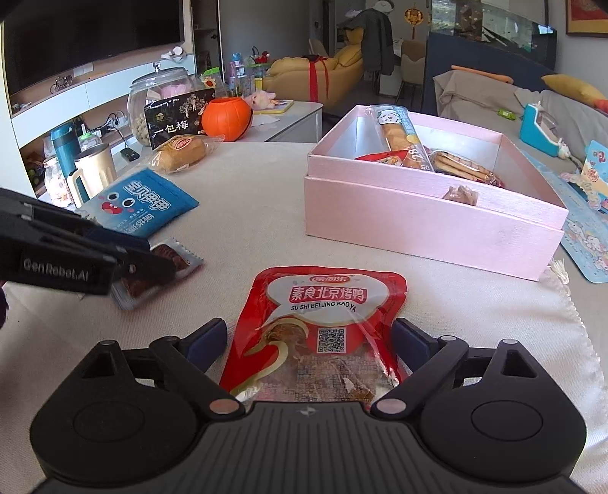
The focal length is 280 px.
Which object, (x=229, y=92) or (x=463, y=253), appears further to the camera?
(x=229, y=92)

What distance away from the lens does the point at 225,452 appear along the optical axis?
41 mm

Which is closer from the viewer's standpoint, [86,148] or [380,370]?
[380,370]

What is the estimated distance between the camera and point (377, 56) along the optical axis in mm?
1540

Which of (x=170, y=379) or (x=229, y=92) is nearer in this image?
(x=170, y=379)

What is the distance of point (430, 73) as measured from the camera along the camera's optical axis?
1491mm

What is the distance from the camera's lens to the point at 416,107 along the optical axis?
287.4cm

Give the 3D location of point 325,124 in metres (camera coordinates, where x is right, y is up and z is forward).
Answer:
(0.142, 1.069, 2.133)

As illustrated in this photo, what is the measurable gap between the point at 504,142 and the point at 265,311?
0.34 metres

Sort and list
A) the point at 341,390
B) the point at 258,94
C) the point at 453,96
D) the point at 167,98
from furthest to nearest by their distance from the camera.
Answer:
1. the point at 453,96
2. the point at 258,94
3. the point at 167,98
4. the point at 341,390

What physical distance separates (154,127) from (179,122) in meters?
0.08

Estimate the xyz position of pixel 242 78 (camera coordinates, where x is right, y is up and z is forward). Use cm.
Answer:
(-80.1, 216.5, 288.8)

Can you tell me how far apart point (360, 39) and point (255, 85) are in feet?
6.38

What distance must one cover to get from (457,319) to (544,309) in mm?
80

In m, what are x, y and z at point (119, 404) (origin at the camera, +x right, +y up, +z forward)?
(-0.043, -0.034, 0.047)

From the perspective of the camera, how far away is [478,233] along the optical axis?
0.17 meters

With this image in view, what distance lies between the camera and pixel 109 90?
4.463 feet

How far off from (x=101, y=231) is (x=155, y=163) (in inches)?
7.56

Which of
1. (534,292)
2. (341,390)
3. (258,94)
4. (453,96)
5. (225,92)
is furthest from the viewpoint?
(453,96)

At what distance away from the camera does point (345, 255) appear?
0.20m

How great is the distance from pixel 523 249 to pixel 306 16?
5.99m

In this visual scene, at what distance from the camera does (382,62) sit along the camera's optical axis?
5.164 feet

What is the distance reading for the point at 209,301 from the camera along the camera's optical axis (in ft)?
0.57
